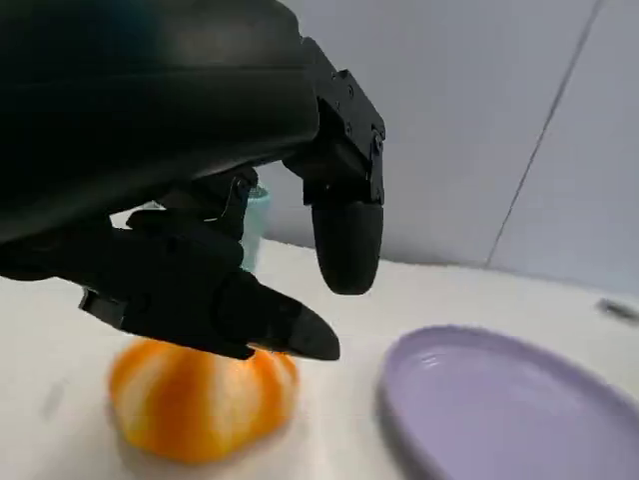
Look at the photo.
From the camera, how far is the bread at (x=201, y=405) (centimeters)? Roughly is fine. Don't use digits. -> Twenty-two centimetres
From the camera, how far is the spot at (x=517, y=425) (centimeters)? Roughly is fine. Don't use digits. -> Twenty-eight centimetres
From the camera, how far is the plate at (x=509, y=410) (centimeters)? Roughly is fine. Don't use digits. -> Thirty centimetres
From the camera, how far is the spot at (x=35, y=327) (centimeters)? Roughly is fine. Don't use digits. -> Twenty-six centimetres
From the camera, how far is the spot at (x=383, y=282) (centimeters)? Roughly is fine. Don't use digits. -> Forty-eight centimetres
